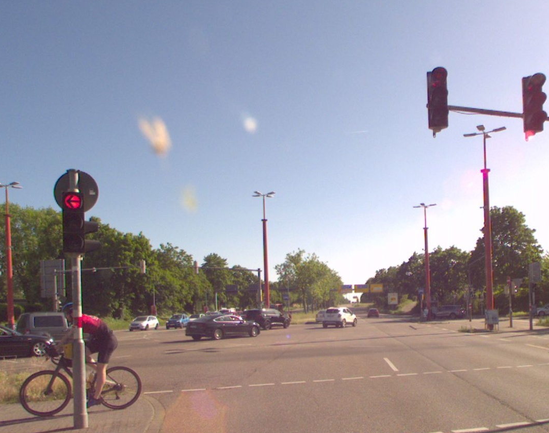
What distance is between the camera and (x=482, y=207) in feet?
103

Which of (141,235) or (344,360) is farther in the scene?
(141,235)

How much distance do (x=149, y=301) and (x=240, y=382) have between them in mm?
72849

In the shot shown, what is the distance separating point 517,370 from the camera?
10.9 metres

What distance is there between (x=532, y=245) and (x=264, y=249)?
129 feet

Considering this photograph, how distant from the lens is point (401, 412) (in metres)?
6.93

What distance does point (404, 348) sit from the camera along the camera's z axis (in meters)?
17.6

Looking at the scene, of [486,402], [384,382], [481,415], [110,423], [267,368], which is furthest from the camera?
[267,368]

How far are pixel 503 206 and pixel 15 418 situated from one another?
222 ft

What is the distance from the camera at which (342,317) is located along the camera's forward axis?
126 ft

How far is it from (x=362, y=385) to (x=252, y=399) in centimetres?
246

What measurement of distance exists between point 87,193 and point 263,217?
41.9 meters

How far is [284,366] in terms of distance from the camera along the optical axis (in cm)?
1308

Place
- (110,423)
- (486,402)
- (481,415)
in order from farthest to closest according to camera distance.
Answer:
(486,402) → (110,423) → (481,415)

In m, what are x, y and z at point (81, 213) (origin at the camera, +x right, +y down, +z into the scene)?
(-2.53, 0.01, 7.12)

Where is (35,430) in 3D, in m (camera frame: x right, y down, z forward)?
(-3.20, 2.87, 6.74)

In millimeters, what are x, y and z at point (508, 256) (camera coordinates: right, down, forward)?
(29067, 4757, 59161)

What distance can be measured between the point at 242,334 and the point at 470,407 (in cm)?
2136

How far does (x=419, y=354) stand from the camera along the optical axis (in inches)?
601

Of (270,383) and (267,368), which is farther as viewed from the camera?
(267,368)

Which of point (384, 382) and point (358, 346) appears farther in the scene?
point (358, 346)

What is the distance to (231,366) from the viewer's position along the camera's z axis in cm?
1379

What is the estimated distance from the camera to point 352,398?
816 cm
